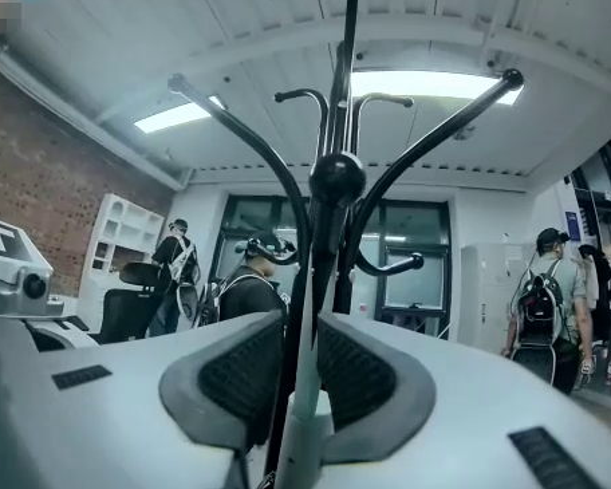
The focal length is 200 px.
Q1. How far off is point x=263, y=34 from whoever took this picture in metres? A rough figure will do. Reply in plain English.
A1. The range from the camera to point x=263, y=34 is 1.0 metres.

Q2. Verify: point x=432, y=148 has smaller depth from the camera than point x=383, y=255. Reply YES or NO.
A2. YES.

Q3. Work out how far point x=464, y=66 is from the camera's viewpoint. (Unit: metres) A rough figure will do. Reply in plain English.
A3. The camera is separated from point x=464, y=66 by 0.9 metres.

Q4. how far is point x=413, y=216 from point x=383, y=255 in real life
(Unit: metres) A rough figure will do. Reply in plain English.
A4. The distance of point x=383, y=255 from point x=413, y=216 is about 0.7 metres.

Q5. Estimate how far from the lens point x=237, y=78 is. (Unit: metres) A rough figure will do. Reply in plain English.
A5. Along the camera's viewing axis, point x=237, y=78 is 1.4 metres out.

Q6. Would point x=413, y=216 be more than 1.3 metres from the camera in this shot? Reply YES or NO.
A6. YES.

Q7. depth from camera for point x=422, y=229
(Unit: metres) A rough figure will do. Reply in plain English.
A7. Seen from the camera, point x=422, y=229 lies at a depth of 2.7 metres.

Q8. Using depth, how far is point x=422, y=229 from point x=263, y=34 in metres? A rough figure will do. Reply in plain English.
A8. From point x=422, y=229 to point x=263, y=34 it is 2.9 metres.

